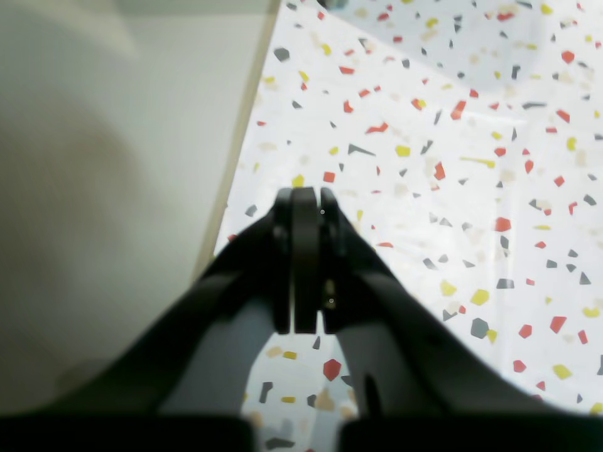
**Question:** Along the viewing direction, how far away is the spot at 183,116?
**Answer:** 0.292 meters

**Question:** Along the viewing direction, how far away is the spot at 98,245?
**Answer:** 0.271 meters

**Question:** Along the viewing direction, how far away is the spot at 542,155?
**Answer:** 0.278 meters

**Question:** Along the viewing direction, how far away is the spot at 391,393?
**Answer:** 0.066 meters

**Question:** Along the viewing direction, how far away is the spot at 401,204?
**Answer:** 0.274 meters

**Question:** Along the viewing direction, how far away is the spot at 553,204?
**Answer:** 0.269 meters

